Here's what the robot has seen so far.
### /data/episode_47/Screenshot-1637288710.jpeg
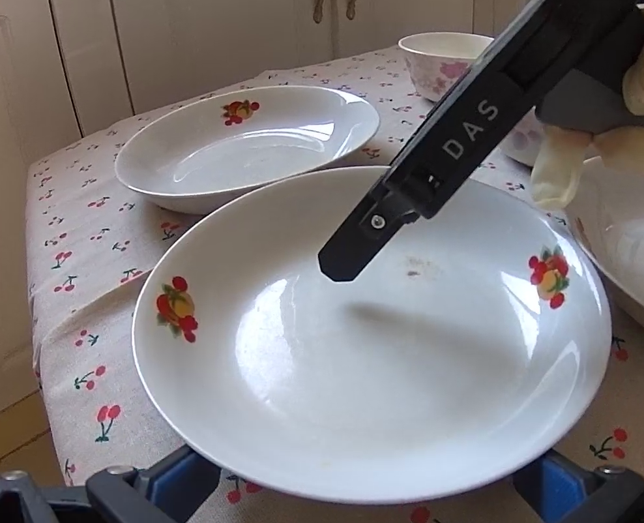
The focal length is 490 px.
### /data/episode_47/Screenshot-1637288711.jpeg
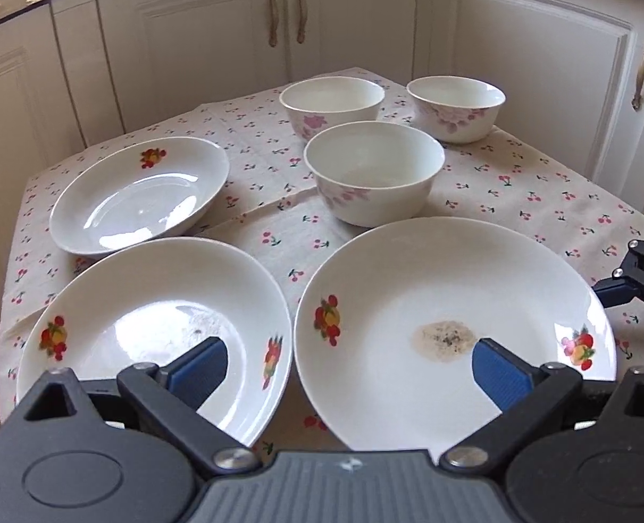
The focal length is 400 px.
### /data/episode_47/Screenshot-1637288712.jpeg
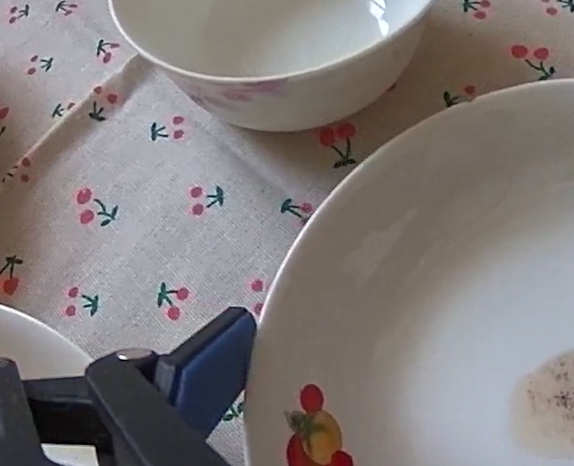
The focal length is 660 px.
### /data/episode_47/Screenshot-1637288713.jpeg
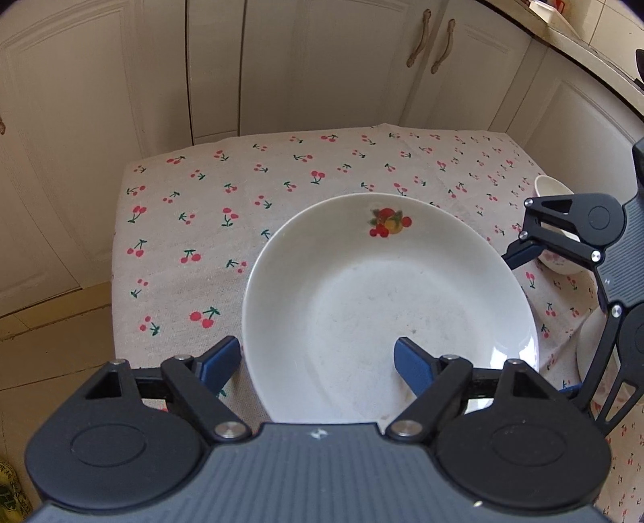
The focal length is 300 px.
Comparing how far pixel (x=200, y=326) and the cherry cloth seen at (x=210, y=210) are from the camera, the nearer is pixel (x=200, y=326).
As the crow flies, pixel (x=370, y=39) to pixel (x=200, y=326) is 551 mm.
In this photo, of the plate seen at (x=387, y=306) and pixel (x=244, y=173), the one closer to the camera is the plate seen at (x=387, y=306).
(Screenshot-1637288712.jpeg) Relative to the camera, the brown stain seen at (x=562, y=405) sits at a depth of 149 mm.
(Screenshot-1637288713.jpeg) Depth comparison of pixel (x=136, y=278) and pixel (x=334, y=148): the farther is pixel (x=334, y=148).
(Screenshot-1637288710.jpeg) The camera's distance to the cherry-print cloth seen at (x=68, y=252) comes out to 290 mm.
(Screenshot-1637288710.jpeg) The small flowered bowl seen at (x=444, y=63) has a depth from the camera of 373 mm.
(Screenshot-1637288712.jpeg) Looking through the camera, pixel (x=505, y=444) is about 148 mm away.
